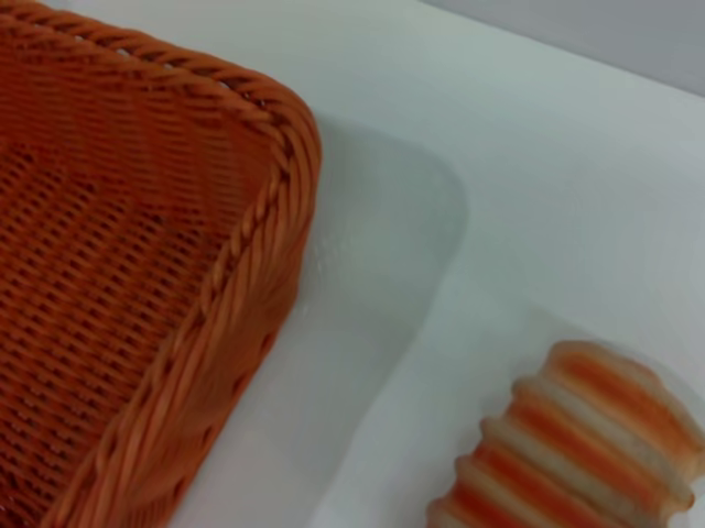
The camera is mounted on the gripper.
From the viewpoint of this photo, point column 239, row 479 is 25 cm away.
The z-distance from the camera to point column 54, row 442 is 26 cm.
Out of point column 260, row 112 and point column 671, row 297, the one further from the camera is point column 671, row 297.
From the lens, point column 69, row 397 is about 27 cm away.
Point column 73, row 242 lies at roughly 30 cm from the camera.
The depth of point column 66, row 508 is 17 cm.
